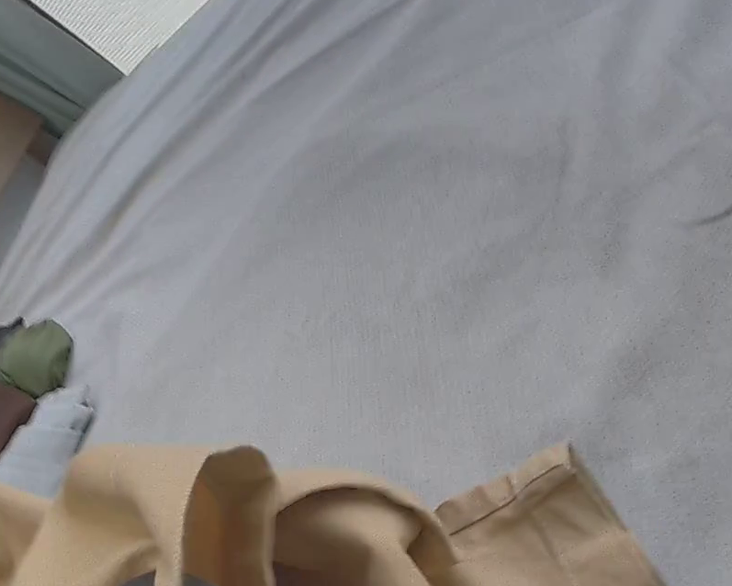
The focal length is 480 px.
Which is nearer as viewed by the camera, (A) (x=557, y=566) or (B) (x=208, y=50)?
(A) (x=557, y=566)

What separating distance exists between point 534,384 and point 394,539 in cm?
7.9

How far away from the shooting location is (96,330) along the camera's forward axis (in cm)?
39.5

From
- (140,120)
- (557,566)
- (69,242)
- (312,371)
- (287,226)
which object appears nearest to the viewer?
(557,566)

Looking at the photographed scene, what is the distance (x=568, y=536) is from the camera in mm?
144

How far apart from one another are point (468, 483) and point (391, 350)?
70 mm

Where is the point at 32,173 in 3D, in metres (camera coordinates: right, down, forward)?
(-0.871, -0.354, 1.062)

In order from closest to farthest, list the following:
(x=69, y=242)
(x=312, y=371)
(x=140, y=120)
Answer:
(x=312, y=371)
(x=69, y=242)
(x=140, y=120)

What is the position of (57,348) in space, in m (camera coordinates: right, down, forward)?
(-0.288, 0.052, 0.386)

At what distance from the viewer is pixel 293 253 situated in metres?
0.294

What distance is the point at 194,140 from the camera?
18.99 inches

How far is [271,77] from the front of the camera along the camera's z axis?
1.476 feet

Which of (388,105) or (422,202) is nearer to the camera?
(422,202)

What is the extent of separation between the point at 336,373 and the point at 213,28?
0.716m

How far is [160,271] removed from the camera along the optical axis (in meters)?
0.378

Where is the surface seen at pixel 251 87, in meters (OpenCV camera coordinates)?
(-0.105, -0.212, 0.467)

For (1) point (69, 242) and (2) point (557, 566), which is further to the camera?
(1) point (69, 242)

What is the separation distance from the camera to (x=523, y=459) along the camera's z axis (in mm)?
168

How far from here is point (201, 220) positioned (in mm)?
383

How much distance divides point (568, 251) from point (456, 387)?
70 millimetres

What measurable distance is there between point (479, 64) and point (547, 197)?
0.380 feet

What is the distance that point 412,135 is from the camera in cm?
28.9

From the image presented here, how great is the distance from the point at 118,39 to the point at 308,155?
1.061 metres
